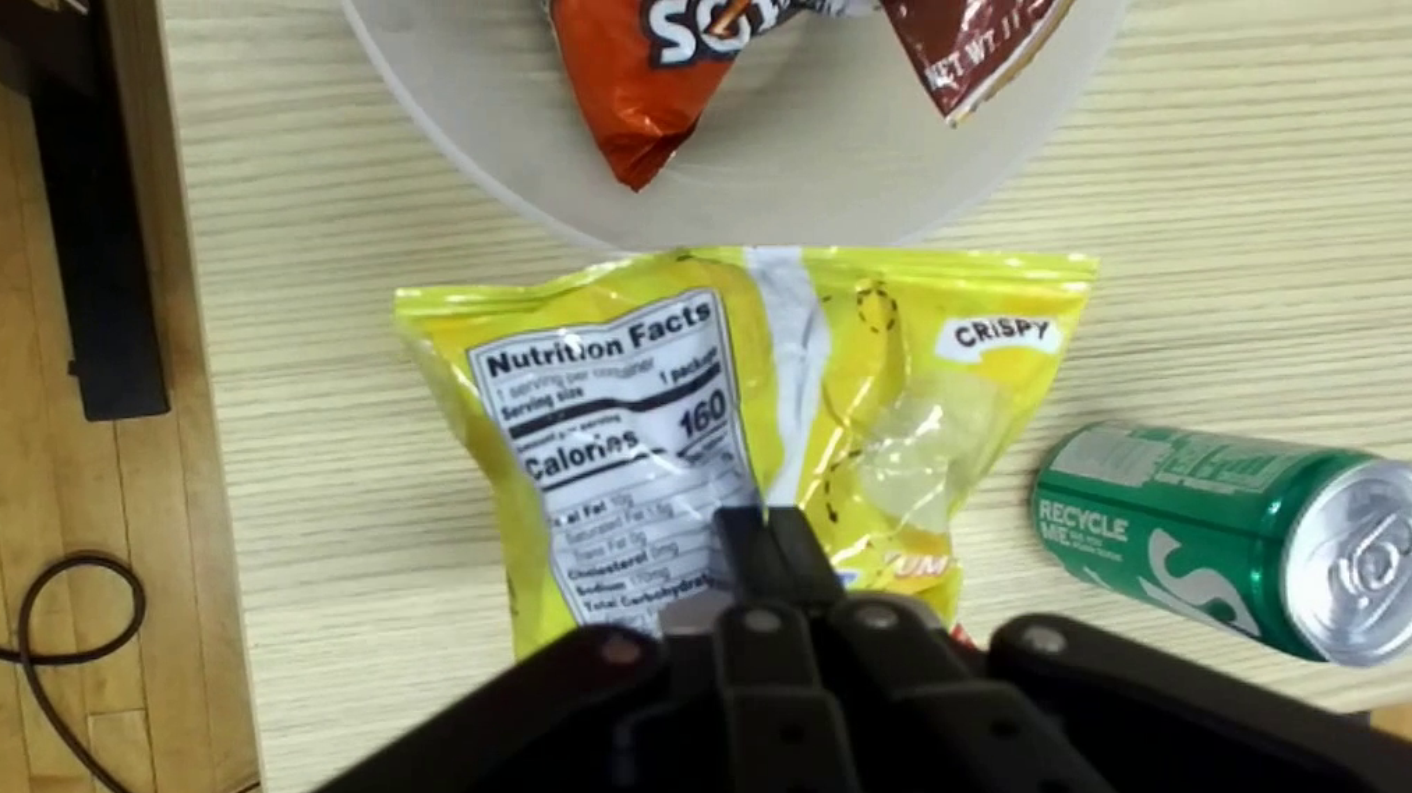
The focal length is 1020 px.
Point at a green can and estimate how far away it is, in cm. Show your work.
Pixel: (1195, 519)
Opposite edges: (1228, 631), (1256, 439)
Apparent size = √((1256 − 1228)² + (631 − 439)²) = 194 px
True size ≈ 5.4 cm
Distance = focal length × true size ÷ apparent size = 1020 × 5.4 ÷ 194 = 28.4 cm
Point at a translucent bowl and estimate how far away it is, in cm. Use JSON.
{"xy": [763, 205], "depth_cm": 30.6}
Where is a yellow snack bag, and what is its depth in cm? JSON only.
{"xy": [637, 395], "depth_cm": 16.2}
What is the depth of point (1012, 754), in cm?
9.4
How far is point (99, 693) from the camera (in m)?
1.031
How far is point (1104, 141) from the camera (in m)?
0.338
